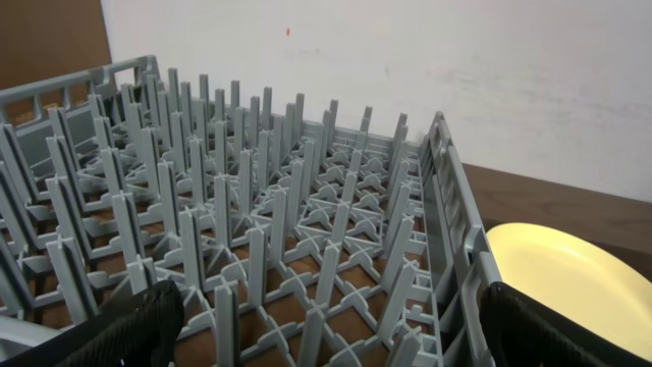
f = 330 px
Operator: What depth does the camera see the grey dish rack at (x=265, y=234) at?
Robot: About 22.9 centimeters.
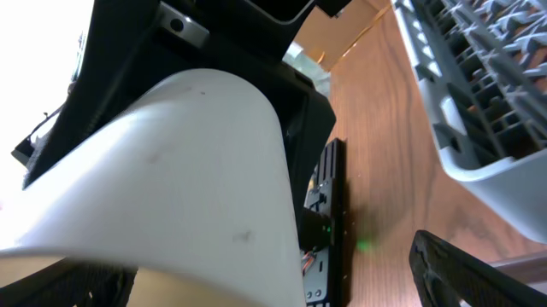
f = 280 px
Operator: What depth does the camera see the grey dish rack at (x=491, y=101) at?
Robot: About 30.3 centimeters.
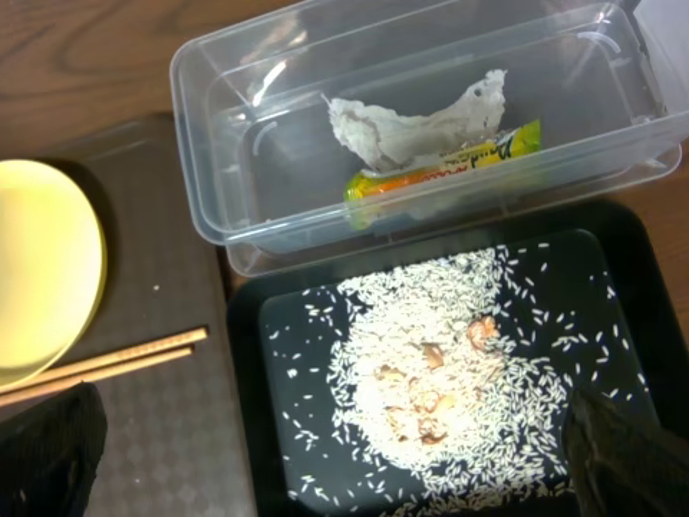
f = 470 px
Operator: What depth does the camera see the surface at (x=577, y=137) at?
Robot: About 33.9 centimeters.
